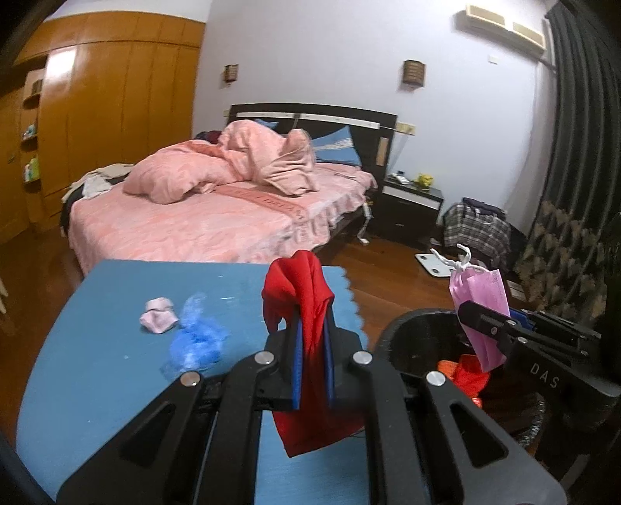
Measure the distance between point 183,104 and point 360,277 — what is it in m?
3.343

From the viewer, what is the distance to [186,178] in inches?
33.92

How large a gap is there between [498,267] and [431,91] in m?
1.651

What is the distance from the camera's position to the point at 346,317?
397 mm

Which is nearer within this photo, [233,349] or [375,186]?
[233,349]

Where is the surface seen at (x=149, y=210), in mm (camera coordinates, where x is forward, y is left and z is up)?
(786, 658, 180)

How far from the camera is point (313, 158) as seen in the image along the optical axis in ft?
4.261

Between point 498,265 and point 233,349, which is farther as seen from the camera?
point 498,265

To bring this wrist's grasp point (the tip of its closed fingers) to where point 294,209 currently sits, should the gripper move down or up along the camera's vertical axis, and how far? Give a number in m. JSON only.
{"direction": "up", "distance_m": 0.229}

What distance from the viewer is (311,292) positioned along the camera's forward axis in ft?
0.360

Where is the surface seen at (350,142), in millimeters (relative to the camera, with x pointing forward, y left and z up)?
(1876, -326, 972)

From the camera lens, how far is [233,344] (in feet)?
1.028

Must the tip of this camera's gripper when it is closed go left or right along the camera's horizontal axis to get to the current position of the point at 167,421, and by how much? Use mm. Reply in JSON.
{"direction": "left", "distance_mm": 41}

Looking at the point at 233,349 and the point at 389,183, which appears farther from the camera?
the point at 389,183

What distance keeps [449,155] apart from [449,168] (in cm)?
12.1

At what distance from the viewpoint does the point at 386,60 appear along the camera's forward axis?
156.5 centimetres

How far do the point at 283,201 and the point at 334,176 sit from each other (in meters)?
0.721

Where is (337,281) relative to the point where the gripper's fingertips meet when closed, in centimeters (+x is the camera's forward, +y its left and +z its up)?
(35.6, -5.0, -1.8)

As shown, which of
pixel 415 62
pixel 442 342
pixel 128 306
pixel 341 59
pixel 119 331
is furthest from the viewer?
pixel 341 59

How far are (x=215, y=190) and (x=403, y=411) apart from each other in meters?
1.184

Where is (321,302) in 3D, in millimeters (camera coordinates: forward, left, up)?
(109, -4, -22)

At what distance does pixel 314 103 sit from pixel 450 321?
2.349 metres

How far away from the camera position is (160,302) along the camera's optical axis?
312 mm

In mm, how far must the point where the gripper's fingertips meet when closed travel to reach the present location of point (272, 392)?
70

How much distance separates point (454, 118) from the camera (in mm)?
1557

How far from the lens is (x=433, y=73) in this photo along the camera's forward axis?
144.9cm

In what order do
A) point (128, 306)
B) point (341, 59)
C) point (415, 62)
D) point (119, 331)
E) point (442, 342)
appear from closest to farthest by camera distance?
point (119, 331) < point (128, 306) < point (442, 342) < point (415, 62) < point (341, 59)
